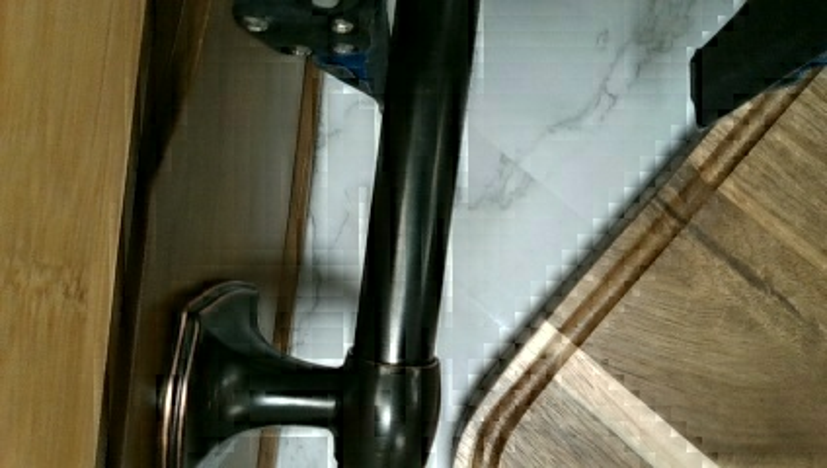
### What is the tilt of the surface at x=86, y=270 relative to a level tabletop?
about 4°

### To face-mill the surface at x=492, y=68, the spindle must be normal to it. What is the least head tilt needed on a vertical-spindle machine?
about 0°

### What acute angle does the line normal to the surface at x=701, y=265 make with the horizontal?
about 89°

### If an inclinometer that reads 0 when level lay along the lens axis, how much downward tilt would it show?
about 85°

